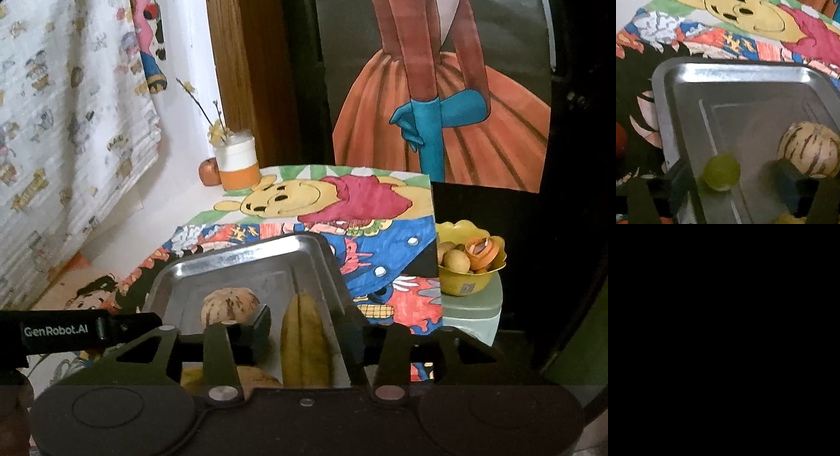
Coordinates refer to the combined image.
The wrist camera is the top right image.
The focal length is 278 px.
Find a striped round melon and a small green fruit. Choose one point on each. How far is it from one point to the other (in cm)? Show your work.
Striped round melon: pixel (809, 149), depth ~ 18.9 cm
Small green fruit: pixel (722, 172), depth ~ 18.5 cm
Gap across the image ~ 6.3 cm
Depth gap = 18.9 - 18.5 = 0.4 cm
Straight-line distance = sqrt(gap across the image**2 + depth gap**2) = sqrt(6.3**2 + 0.4**2) = 6.3 cm
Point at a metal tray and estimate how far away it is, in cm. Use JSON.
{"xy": [731, 77], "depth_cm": 28.7}
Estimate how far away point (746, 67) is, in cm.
29.4
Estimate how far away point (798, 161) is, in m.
0.19
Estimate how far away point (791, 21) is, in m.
0.46
